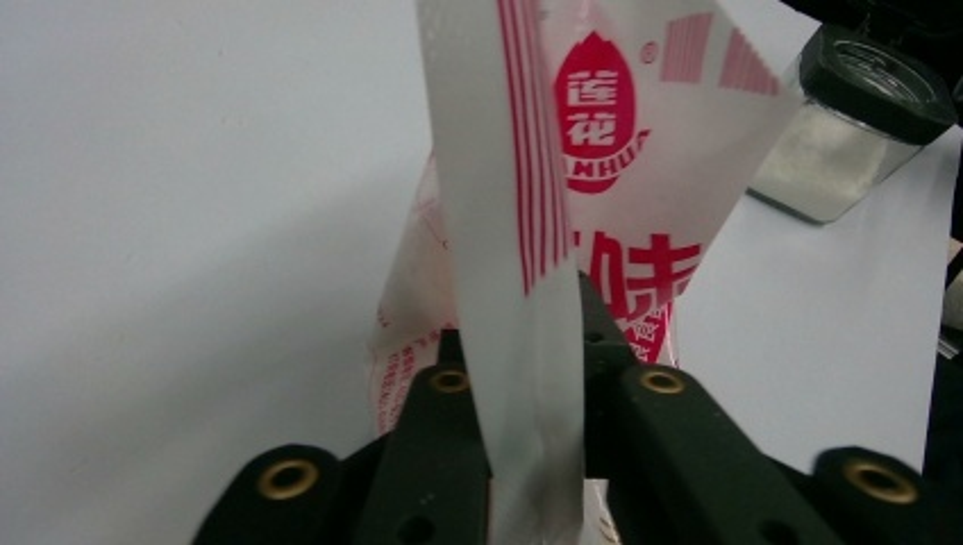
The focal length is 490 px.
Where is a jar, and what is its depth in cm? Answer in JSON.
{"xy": [877, 110], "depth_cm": 24.4}
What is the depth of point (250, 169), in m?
0.228
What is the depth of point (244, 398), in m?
0.168
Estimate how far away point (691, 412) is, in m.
0.069
